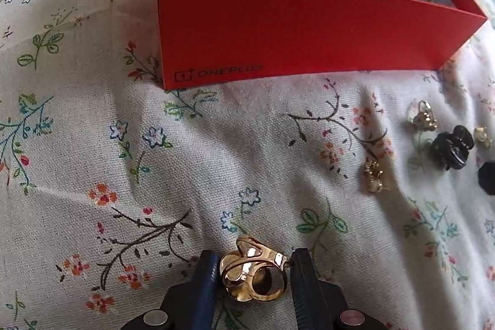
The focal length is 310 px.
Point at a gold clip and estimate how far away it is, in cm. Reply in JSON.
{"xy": [245, 269], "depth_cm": 11.0}
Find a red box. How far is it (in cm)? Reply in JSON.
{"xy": [219, 32], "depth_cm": 10.8}
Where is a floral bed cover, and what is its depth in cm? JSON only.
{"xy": [53, 140], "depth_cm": 11.2}
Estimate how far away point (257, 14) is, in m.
0.103
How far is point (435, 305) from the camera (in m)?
0.121
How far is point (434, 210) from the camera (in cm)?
14.3
